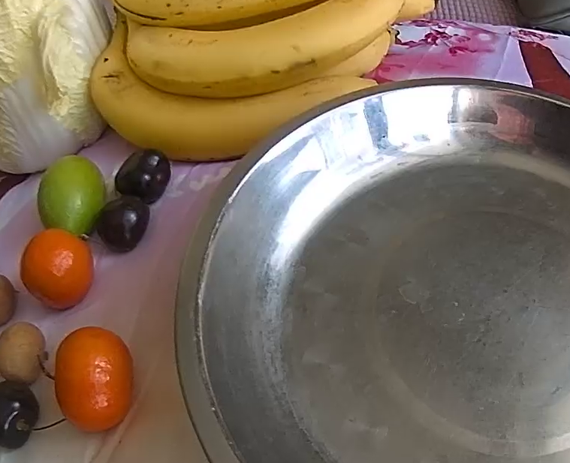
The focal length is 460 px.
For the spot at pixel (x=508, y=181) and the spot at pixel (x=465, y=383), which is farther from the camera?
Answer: Of the two, the spot at pixel (x=508, y=181) and the spot at pixel (x=465, y=383), the farther is the spot at pixel (x=508, y=181).
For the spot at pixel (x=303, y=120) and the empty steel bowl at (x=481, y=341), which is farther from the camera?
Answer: Of the two, the spot at pixel (x=303, y=120) and the empty steel bowl at (x=481, y=341), the farther is the spot at pixel (x=303, y=120).
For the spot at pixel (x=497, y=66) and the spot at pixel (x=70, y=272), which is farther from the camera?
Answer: Of the two, the spot at pixel (x=497, y=66) and the spot at pixel (x=70, y=272), the farther is the spot at pixel (x=497, y=66).
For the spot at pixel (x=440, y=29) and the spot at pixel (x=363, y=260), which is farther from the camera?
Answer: Of the two, the spot at pixel (x=440, y=29) and the spot at pixel (x=363, y=260), the farther is the spot at pixel (x=440, y=29).
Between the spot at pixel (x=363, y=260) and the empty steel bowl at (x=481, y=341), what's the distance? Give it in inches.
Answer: The spot at pixel (x=363, y=260) and the empty steel bowl at (x=481, y=341) are 2.3 in apart.
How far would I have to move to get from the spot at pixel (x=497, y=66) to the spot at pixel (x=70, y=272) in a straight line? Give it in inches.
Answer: A string stretched from the spot at pixel (x=497, y=66) to the spot at pixel (x=70, y=272) would measure 11.7 in.
